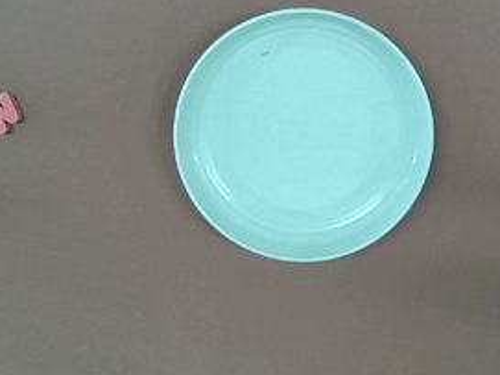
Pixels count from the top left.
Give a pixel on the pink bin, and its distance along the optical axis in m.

I don't see the pink bin anywhere in the frame.

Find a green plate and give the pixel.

[303, 133]

